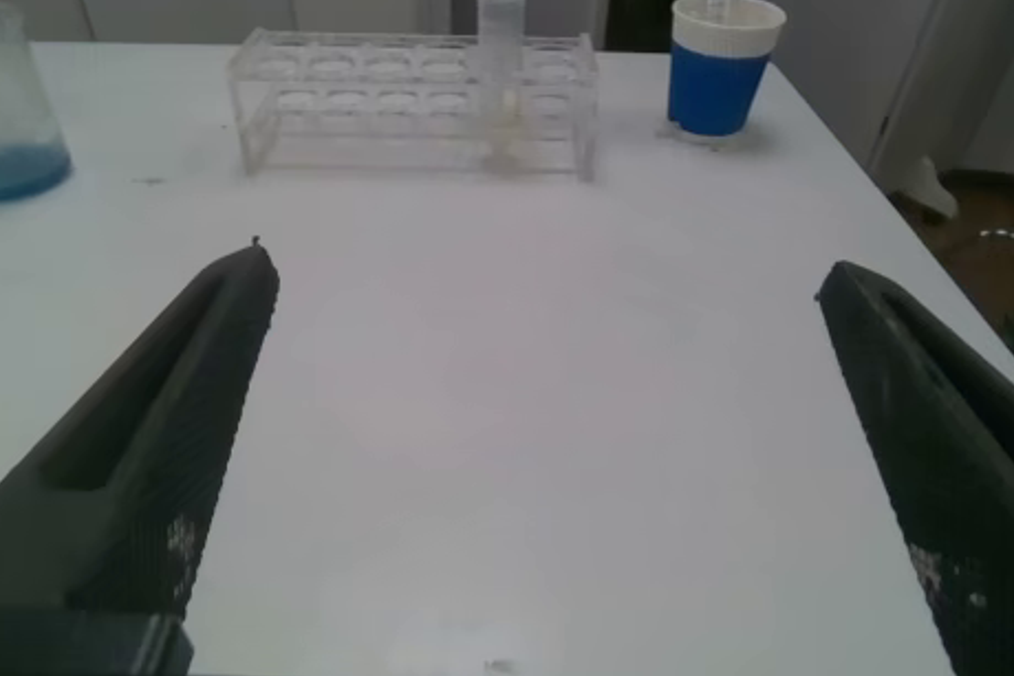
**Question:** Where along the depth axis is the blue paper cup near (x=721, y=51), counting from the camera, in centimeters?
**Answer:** Somewhere near 48.7 cm.

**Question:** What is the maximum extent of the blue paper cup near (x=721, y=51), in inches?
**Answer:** Maybe 3.5 in.

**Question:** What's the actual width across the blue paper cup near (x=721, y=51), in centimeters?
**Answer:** Best guess: 6.2 cm.

